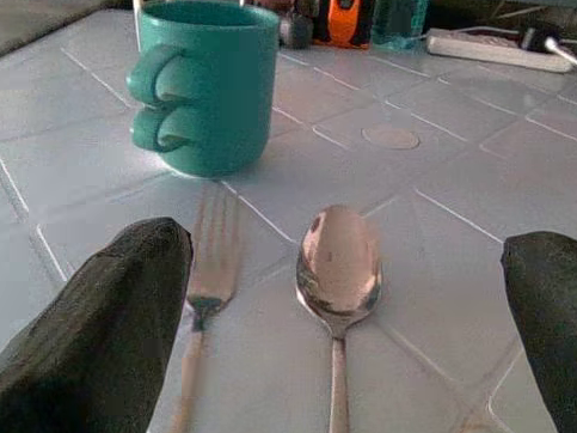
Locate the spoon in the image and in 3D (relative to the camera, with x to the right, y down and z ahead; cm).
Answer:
[337,278], at (2.1, 2.7, 20.9)

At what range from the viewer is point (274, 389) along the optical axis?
17.1 centimetres

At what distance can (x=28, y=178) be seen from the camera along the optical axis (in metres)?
0.28

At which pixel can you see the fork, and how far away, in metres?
(195, 331), 0.190 metres

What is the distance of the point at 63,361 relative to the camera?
0.06 m

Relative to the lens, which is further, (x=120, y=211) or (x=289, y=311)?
(x=120, y=211)

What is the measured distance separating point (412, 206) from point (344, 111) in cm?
15.4

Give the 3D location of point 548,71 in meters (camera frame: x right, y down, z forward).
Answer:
(0.334, -0.186, 0.612)

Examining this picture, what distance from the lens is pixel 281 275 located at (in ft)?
0.74

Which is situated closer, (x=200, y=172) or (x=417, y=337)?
(x=417, y=337)

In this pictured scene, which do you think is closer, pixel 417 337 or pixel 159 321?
pixel 159 321

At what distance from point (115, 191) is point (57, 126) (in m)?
0.11

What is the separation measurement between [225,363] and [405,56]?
0.52 meters

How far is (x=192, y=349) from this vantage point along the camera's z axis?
0.18 metres

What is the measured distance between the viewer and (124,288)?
0.07 m

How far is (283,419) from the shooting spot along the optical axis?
0.16 metres

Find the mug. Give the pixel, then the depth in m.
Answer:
[207,85], 0.250 m

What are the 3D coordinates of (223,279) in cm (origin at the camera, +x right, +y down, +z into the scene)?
(-2.9, 2.8, 21.6)

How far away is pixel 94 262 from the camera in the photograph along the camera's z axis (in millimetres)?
75

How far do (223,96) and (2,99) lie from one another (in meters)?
0.23
